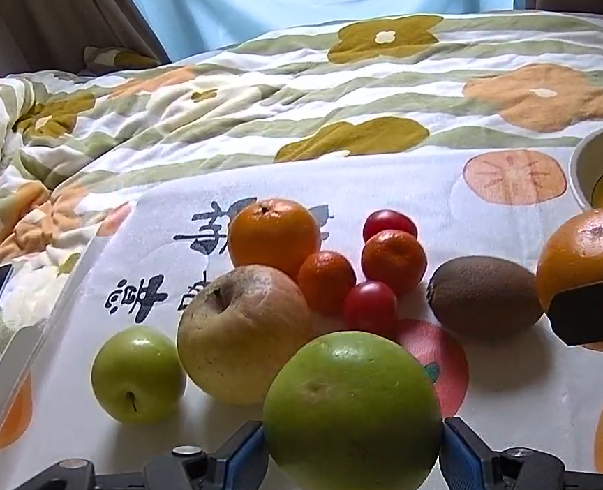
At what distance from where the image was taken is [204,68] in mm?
1255

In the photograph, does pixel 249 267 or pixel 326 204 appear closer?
pixel 249 267

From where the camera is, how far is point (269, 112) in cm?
103.8

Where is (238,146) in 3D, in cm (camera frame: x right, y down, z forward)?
(-11.8, -18.4, 95.1)

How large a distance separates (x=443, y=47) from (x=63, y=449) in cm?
108.4

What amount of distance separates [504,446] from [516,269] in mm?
97

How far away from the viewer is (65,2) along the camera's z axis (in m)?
1.540

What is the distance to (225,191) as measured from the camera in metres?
0.460

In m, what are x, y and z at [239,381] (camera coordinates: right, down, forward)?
(-0.031, 0.065, 0.245)

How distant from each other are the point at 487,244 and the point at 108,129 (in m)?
1.025

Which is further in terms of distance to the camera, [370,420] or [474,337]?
[474,337]

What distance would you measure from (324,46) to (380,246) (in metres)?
1.062

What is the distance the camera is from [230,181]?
0.469m

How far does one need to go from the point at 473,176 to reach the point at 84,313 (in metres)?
0.321

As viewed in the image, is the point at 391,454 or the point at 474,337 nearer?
the point at 391,454

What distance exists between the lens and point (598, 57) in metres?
0.935

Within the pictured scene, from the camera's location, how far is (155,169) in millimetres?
969

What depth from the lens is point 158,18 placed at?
1.652 metres

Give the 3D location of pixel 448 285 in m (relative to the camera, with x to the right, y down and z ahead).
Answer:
(0.078, 0.021, 0.269)

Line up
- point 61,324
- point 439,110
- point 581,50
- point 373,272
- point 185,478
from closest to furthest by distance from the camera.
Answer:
1. point 185,478
2. point 373,272
3. point 61,324
4. point 439,110
5. point 581,50

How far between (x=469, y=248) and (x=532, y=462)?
0.253 m

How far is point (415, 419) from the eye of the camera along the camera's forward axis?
122mm

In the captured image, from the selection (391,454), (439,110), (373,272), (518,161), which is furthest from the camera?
(439,110)
